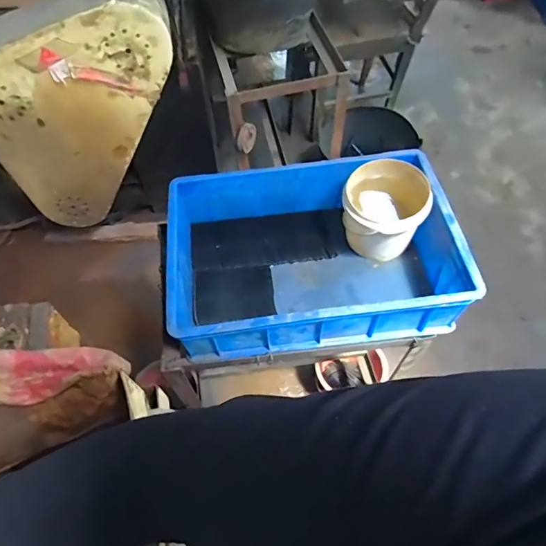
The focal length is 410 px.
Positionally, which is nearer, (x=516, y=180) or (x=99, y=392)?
(x=99, y=392)

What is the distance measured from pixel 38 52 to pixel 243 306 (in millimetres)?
791

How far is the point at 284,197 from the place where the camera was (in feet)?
2.944

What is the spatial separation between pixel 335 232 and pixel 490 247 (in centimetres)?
110.3

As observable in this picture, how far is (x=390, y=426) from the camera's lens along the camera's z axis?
17.4 centimetres

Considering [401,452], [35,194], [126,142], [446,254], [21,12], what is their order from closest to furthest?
[401,452] → [446,254] → [21,12] → [126,142] → [35,194]

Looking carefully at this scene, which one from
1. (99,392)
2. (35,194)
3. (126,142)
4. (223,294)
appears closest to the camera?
(99,392)

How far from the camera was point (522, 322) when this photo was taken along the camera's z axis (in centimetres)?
153.4

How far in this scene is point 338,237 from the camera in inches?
36.07

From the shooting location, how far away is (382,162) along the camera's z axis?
2.691 feet

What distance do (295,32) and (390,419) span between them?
4.331 ft

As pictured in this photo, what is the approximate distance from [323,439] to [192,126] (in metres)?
1.300

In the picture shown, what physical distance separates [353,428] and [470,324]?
1.375 metres

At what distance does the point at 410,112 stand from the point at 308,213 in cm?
150.0

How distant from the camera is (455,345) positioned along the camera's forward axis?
142.1cm

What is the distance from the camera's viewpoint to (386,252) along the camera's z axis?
85.3 cm

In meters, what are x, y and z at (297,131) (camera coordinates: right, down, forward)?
(0.116, -0.672, 1.968)

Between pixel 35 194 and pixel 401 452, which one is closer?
pixel 401 452

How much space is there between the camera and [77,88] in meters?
1.041

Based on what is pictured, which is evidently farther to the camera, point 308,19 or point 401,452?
point 308,19

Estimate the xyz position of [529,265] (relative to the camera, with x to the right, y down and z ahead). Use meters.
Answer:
(1.014, -0.030, 1.702)

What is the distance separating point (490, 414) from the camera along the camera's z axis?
0.157 meters

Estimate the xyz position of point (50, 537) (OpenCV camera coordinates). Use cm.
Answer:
(-14.6, 17.4, 26.1)
